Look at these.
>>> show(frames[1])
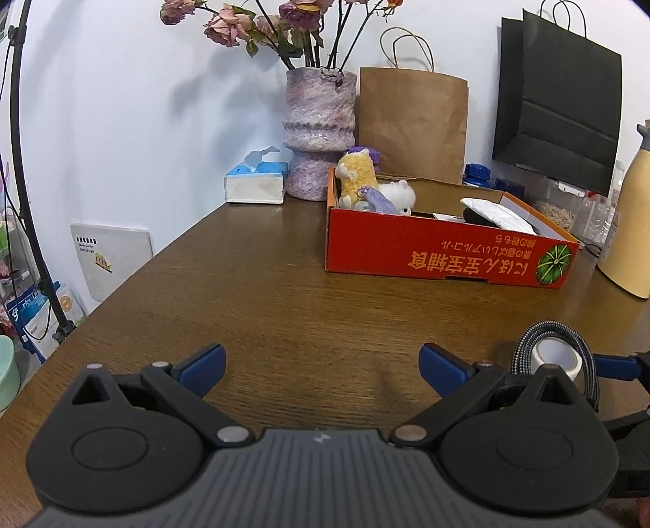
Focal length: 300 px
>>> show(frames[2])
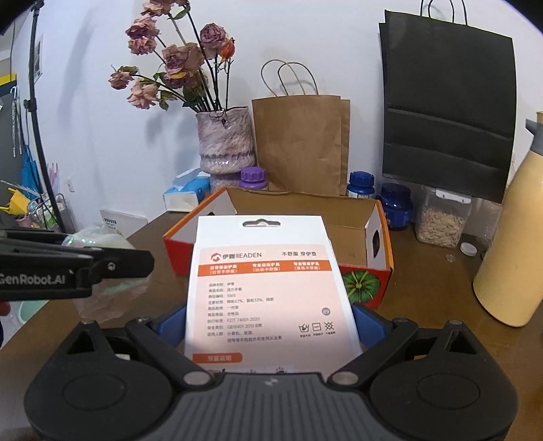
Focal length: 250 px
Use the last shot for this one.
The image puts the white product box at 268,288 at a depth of 13 cm.
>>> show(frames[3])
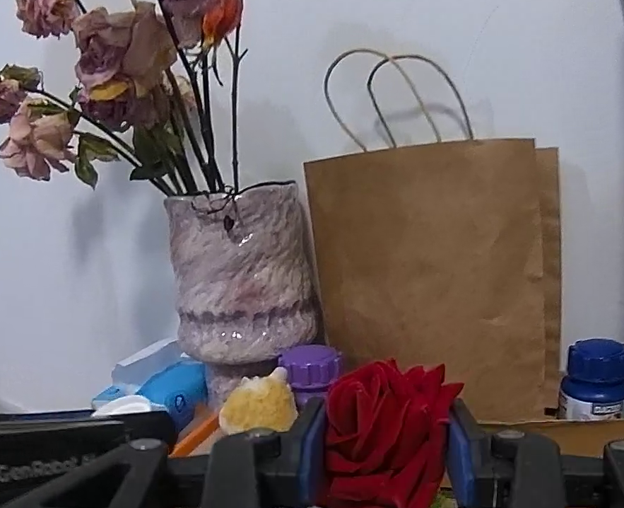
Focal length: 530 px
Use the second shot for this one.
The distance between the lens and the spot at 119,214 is 102 cm.
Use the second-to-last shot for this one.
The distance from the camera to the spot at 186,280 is 38 cm.
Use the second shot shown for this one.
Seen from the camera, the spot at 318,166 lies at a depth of 49 cm.
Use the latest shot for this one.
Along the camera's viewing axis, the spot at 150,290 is 66 cm out.
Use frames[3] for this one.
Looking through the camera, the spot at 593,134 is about 37 cm away.
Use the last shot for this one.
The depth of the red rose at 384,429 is 12 cm.
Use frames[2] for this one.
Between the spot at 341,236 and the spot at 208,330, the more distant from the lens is the spot at 341,236.
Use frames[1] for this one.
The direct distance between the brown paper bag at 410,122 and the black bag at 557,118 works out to 29 cm.
